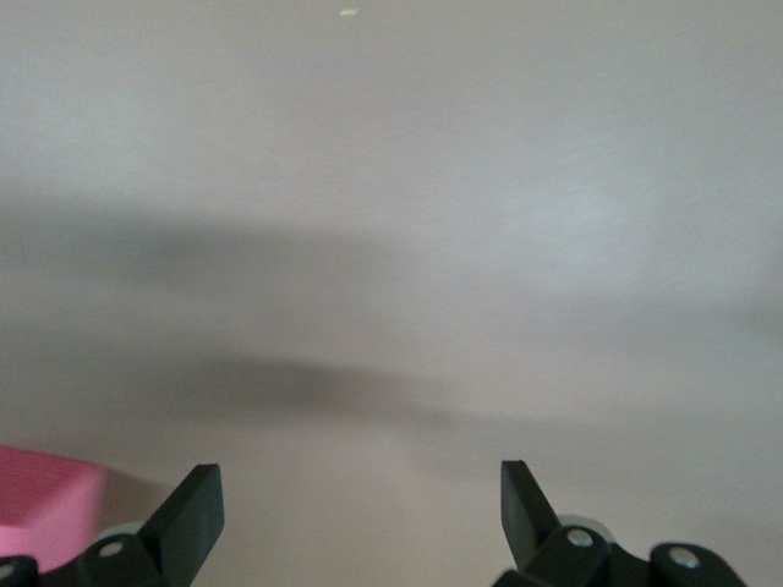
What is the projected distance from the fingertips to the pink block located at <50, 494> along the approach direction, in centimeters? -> approximately 6.0 centimeters
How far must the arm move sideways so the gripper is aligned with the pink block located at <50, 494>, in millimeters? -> left 155 millimeters
